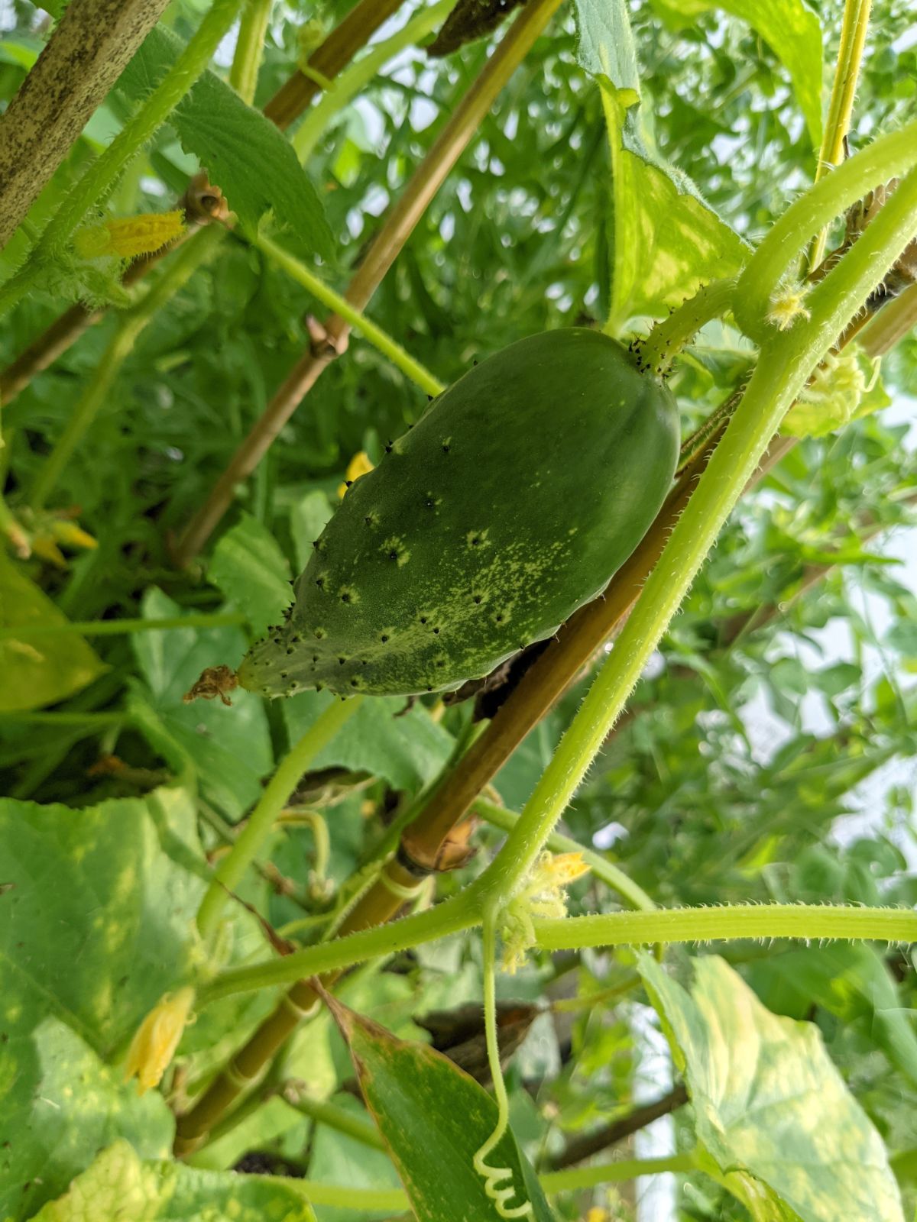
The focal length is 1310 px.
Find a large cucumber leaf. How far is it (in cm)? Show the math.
Pixel: (234, 146)
Opposite edges: (140, 48), (332, 246)
Span in the image = sqrt((332 - 140)^2 + (246 - 48)^2) = 276 px
True span: about 5.9 cm
Distance from the camera = focal length * true span / span in the image = 1310 * 5.9 / 276 = 28.0 cm
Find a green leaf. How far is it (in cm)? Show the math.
Pixel: (658, 225)
Opposite edges: (604, 79), (680, 303)
Span in the image = sqrt((680 - 604)^2 + (303 - 79)^2) = 237 px
True span: about 5.1 cm
Distance from the camera = focal length * true span / span in the image = 1310 * 5.1 / 237 = 28.2 cm
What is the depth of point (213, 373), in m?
0.45
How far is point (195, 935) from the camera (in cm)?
33.1
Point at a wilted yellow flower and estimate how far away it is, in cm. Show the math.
Pixel: (537, 903)
Opposite edges: (501, 965), (570, 853)
Span in the image = sqrt((570 - 501)^2 + (965 - 853)^2) = 132 px
True span: about 2.8 cm
Distance from the camera = focal length * true span / span in the image = 1310 * 2.8 / 132 = 27.8 cm
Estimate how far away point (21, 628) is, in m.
0.34
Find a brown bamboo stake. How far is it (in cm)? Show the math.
Pixel: (281, 1022)
Opposite edges: (174, 1152), (406, 871)
Span in the image = sqrt((406 - 174)^2 + (1152 - 871)^2) = 364 px
True span: about 9.5 cm
Distance from the camera = focal length * true span / span in the image = 1310 * 9.5 / 364 = 34.2 cm
